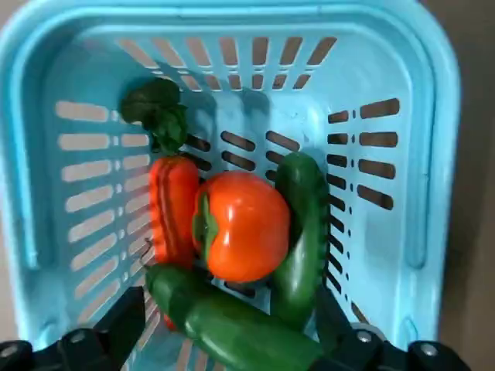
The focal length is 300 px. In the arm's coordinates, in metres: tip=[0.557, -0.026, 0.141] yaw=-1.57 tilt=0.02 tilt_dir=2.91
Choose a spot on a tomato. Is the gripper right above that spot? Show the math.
Tomato: pixel (241, 214)
Spot straight below the gripper: (237, 253)
Gap right in the picture ≈ 0.004 m
Gap up in the picture ≈ 0.028 m
Picture right, in the arm's axes = (cos(yaw), sin(yaw)) = (cos(-1.57), sin(-1.57)) = (0.001, -1.000)
Picture up, in the arm's axes = (-sin(yaw), cos(yaw)) = (1.000, 0.001)
Move = gap right · picture right + gap up · picture up = 0.004 · (0.001, -1.000) + 0.028 · (1.000, 0.001) = (0.028, -0.004) m
Target = tip + move = (0.557, -0.026) + (0.028, -0.004) = (0.585, -0.030) m
Distance to move = √(0.028² + (-0.004)²) = 0.028 m
Lined up (within 0.02 m)? 0.028 ≥ 0.02, so no
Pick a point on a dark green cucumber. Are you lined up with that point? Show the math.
Dark green cucumber: pixel (250, 340)
Spot straight below the gripper: (237, 253)
Gap right in the picture ≈ 0.009 m
Gap up in the picture ≈ -0.066 m
Picture right, in the arm's axes = (cos(yaw), sin(yaw)) = (cos(-1.57), sin(-1.57)) = (0.001, -1.000)
Picture up, in the arm's axes = (-sin(yaw), cos(yaw)) = (1.000, 0.001)
Move = gap right · picture right + gap up · picture up = 0.009 · (0.001, -1.000) + (-0.066) · (1.000, 0.001) = (-0.066, -0.009) m
Target = tip + move = (0.557, -0.026) + (-0.066, -0.009) = (0.491, -0.035) m
Distance to move = √((-0.066)² + (-0.009)²) = 0.067 m
Lined up (within 0.02 m)? 0.067 ≥ 0.02, so no
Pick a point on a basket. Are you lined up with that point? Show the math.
Basket: pixel (346, 83)
Spot straight below the gripper: (237, 253)
Gap right in the picture ≈ 0.076 m
Gap up in the picture ≈ 0.116 m
Picture right, in the arm's axes = (cos(yaw), sin(yaw)) = (cos(-1.57), sin(-1.57)) = (0.001, -1.000)
Picture up, in the arm's axes = (-sin(yaw), cos(yaw)) = (1.000, 0.001)
Move = gap right · picture right + gap up · picture up = 0.076 · (0.001, -1.000) + 0.116 · (1.000, 0.001) = (0.116, -0.076) m
Target = tip + move = (0.557, -0.026) + (0.116, -0.076) = (0.673, -0.102) m
Distance to move = √(0.116² + (-0.076)²) = 0.139 m
Lined up (within 0.02 m)? 0.139 ≥ 0.02, so no
